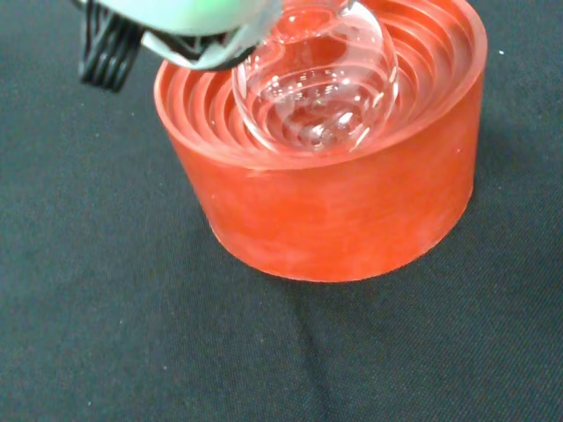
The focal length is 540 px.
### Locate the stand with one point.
[352, 211]

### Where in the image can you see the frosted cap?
no frosted cap in view

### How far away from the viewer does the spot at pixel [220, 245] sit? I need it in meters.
0.179

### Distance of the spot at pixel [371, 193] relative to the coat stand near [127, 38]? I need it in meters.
not in frame

